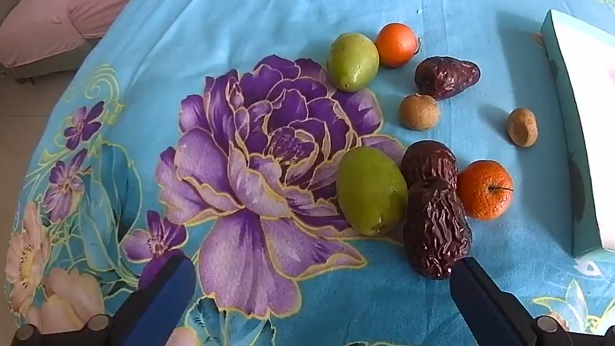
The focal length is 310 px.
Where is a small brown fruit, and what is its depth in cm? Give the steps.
Location: (418, 111)
Edges: (419, 94), (419, 130)
Size in the image = 130 - 94 = 36 px
True size: about 2.3 cm
Depth = focal length * true size / size in the image = 310 * 2.3 / 36 = 19.8 cm
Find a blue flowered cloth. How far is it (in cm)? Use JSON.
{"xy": [202, 134], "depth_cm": 21.6}
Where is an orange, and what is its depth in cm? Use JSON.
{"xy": [485, 186], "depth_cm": 15.7}
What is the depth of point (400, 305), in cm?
15.5
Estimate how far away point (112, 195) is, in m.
0.200
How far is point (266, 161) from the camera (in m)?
0.202
